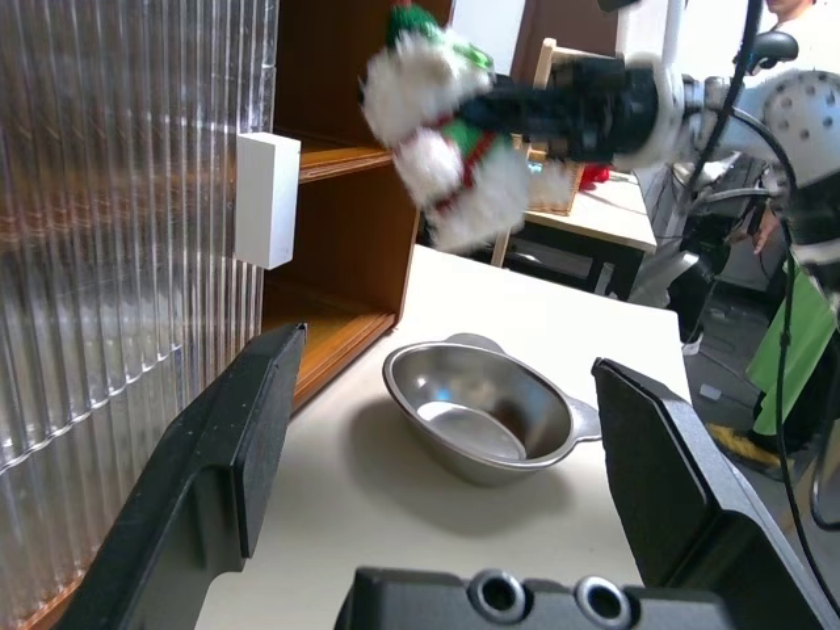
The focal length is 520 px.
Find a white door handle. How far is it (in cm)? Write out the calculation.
Position in the image: (267, 200)
Edges: (235, 200), (295, 202)
Span in the image = √((295 - 235)² + (202 - 200)²) = 60 px
True span ≈ 2.4 cm
Distance = focal length · true span / span in the image = 520 · 2.4 / 60 = 20.8 cm
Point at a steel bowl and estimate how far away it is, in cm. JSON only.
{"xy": [487, 414], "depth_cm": 40.1}
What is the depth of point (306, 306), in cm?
47.8
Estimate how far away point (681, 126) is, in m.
0.29
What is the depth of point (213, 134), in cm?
19.0
